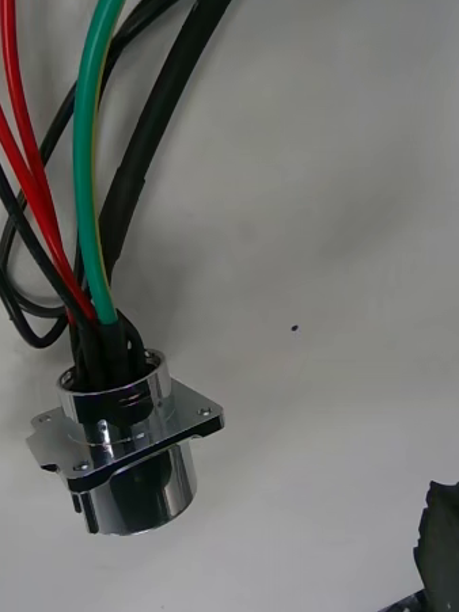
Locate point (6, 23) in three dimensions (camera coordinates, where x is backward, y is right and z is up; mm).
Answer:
(-73, -33, 42)

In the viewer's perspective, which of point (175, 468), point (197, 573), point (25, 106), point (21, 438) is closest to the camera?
point (25, 106)

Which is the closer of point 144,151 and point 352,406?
point 144,151

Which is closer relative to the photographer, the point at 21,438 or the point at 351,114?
the point at 351,114

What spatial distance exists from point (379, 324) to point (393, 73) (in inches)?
2.24

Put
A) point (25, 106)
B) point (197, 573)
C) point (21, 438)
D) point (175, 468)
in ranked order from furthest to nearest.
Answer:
point (197, 573)
point (21, 438)
point (175, 468)
point (25, 106)

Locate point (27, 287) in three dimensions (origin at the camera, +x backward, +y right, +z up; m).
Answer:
(-0.101, -0.039, 0.004)

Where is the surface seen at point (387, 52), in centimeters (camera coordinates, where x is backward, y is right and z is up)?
(-9.1, 2.8, 4.5)

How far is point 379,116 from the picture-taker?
97mm

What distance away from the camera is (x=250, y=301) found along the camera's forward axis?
0.114 m

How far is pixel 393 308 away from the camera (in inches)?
4.92

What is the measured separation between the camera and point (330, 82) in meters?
0.092

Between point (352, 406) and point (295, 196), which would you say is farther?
point (352, 406)

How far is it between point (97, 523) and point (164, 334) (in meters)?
0.038

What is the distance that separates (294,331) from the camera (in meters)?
0.122

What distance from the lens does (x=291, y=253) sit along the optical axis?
0.110 m

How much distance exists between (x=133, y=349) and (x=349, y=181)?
5.3 cm

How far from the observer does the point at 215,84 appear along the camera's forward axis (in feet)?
0.286

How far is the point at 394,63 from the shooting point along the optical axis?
0.092 metres

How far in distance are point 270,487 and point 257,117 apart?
0.103 metres

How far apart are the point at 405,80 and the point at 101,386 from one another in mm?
78

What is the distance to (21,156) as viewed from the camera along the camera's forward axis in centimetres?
8.2

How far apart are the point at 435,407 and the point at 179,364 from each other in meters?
0.074
